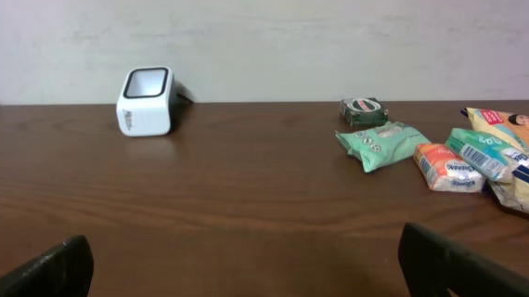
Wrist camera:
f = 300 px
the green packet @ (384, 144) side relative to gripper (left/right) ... right
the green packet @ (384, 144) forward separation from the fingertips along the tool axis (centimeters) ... 29
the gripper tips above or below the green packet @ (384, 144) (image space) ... below
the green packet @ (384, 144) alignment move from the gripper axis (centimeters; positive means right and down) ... [19, 9]
